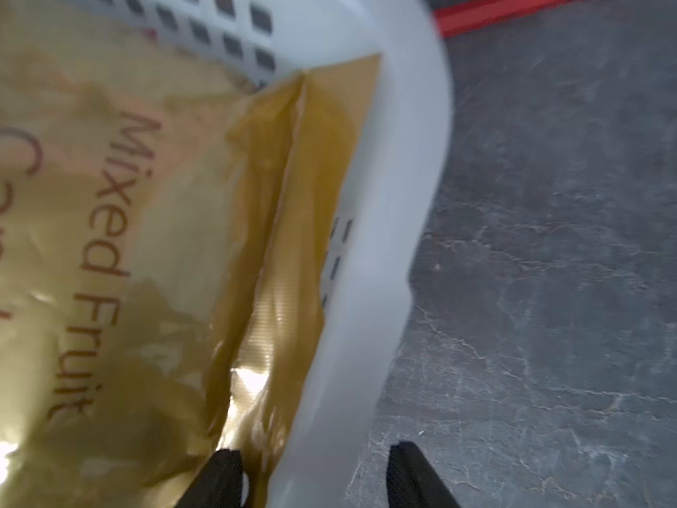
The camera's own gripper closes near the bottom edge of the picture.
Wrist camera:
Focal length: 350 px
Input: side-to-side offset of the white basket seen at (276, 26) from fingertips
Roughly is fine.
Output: Left: 1 cm.
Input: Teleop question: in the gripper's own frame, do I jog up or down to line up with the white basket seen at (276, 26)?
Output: Up.
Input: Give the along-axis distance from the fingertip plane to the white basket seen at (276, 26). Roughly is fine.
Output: 5 cm.
